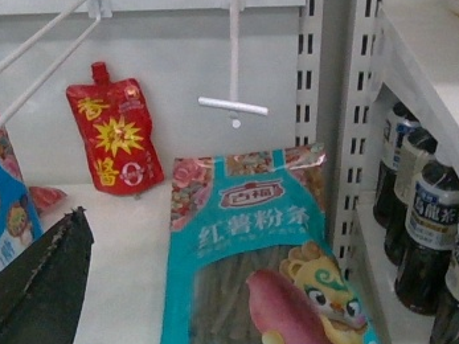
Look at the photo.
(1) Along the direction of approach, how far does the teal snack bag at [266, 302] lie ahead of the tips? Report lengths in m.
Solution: The teal snack bag at [266, 302]: 0.251 m.
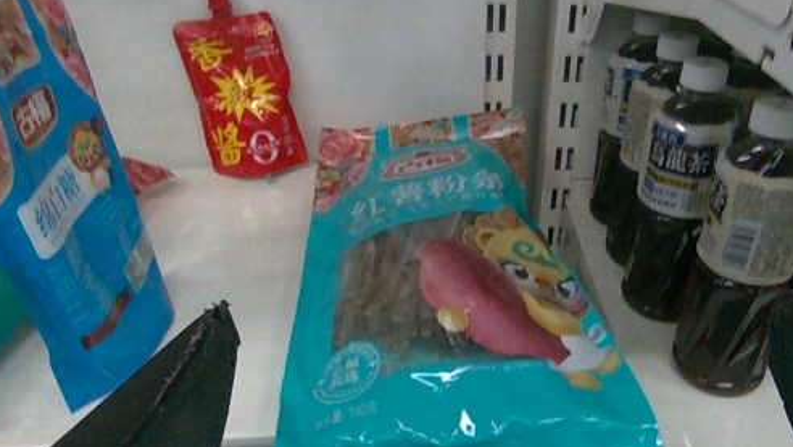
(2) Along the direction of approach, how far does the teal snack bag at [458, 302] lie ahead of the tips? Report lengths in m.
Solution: The teal snack bag at [458, 302]: 0.230 m.
